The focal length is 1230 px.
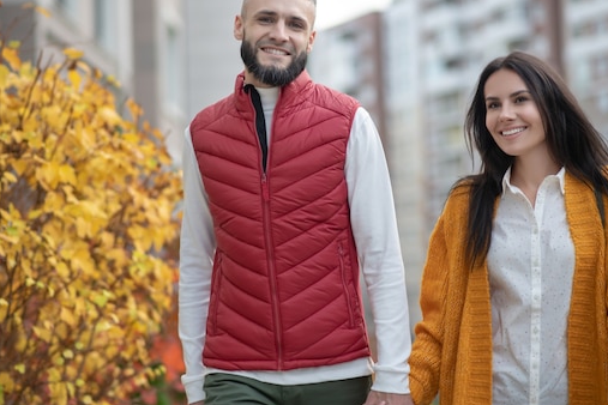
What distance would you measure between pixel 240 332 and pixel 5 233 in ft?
4.33

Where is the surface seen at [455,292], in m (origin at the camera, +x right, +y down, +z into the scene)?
(0.50, 0.30, 4.08)

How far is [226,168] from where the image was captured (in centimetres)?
401

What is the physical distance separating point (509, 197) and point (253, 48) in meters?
0.97

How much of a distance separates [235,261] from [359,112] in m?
0.63

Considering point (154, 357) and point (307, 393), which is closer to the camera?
point (307, 393)

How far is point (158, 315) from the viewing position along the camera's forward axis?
576cm

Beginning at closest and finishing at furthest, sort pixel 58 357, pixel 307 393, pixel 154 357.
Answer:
pixel 307 393, pixel 58 357, pixel 154 357

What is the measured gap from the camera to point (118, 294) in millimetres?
5486

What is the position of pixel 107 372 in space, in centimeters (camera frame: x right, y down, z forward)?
(-95, 82, 596)

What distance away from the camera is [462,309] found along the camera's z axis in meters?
4.07

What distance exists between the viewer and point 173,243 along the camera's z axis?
679 cm

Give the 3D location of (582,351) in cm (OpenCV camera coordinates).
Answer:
(86, 46, 385)

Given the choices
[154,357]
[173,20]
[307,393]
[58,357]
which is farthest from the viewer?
[173,20]

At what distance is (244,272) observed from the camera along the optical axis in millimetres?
3916

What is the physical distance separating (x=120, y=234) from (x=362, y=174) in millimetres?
2148

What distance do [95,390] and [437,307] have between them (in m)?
2.16

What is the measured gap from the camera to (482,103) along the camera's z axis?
167 inches

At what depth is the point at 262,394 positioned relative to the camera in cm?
386

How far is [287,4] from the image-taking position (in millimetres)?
3964

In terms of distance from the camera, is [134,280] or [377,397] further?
[134,280]

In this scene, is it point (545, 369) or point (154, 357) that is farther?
point (154, 357)

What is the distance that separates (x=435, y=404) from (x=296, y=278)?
28.2 meters
